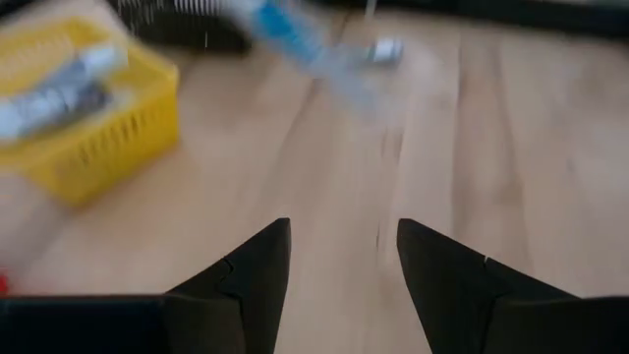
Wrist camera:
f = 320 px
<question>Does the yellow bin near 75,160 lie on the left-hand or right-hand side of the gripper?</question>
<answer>left</answer>
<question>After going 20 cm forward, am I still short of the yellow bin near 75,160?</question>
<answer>No.</answer>
